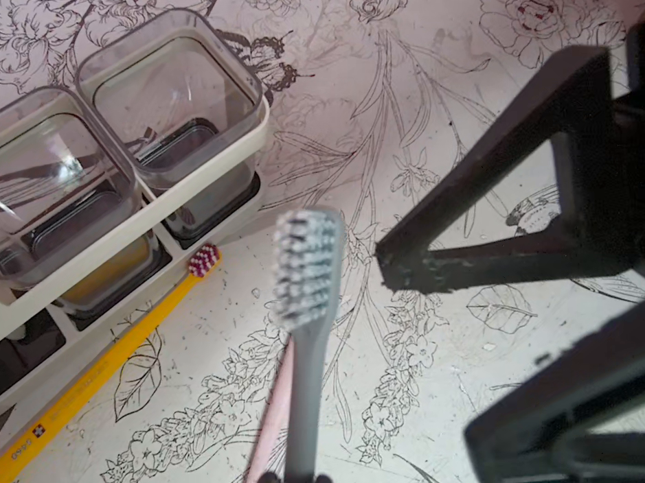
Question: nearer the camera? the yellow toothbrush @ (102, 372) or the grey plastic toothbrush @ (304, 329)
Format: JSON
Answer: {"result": "grey plastic toothbrush"}

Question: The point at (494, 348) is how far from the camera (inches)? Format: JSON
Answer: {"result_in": 12.8}

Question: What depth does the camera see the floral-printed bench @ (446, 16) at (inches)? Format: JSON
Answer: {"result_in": 16.6}

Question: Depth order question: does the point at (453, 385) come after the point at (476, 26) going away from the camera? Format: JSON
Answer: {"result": false}

